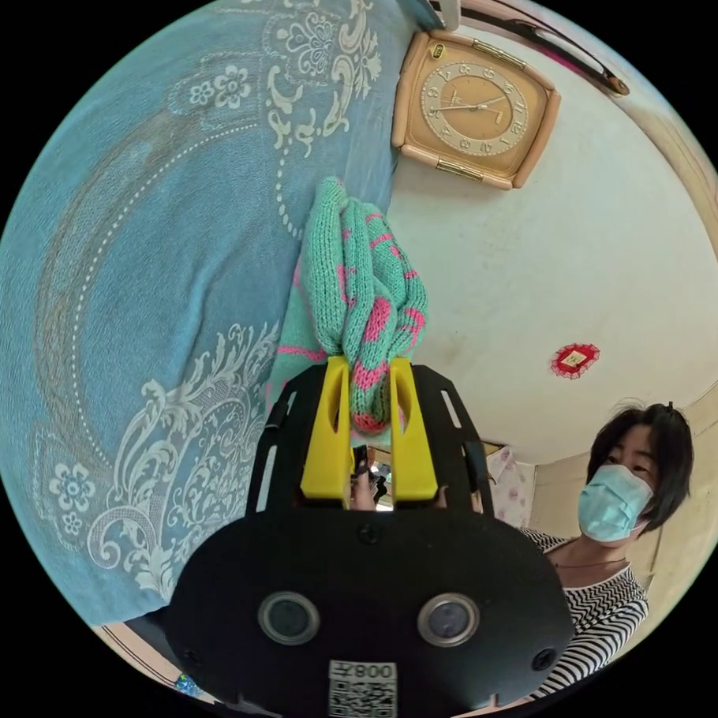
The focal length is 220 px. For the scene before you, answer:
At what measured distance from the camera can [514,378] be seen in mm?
1137

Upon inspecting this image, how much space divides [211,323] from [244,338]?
5.3 centimetres

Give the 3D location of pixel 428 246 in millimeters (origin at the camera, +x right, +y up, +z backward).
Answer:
(244, 405, -715)

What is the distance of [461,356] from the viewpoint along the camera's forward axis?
45.33 inches

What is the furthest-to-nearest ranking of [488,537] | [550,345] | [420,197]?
[550,345]
[420,197]
[488,537]

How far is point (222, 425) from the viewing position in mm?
223

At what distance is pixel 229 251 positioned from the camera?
157 millimetres

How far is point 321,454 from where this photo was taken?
2.83 inches

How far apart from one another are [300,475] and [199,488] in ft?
0.775

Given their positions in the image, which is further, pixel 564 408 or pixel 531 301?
pixel 564 408

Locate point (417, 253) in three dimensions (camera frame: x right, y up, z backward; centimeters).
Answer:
(21.4, 39.1, -75.1)

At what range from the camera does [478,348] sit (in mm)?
1053

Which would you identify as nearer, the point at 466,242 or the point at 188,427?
the point at 188,427

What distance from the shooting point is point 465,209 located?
1.809 ft

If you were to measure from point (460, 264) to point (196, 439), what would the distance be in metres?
0.875

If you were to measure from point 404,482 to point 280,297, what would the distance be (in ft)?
0.843

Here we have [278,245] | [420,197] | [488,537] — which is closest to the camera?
[488,537]

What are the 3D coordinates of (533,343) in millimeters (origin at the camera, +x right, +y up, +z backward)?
(850, 81, -875)

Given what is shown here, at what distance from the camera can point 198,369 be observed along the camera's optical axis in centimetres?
16.7

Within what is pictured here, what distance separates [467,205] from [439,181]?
0.112 metres

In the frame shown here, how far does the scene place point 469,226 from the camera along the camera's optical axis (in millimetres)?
592

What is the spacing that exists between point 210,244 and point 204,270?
20 millimetres
